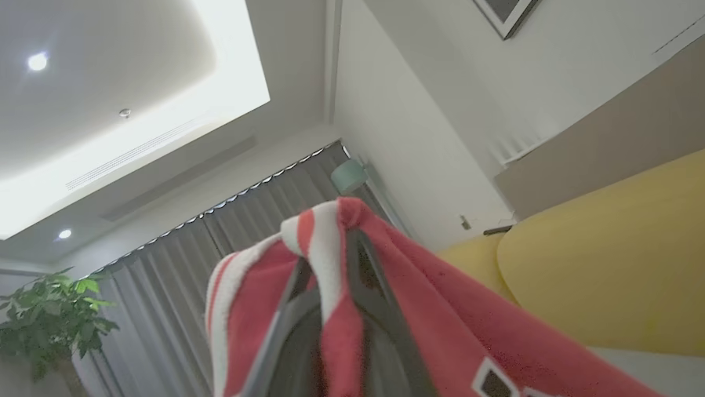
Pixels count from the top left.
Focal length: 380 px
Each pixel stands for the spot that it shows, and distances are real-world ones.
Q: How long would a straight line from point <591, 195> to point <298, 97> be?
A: 2.60 meters
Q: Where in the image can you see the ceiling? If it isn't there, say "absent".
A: <30, 28>
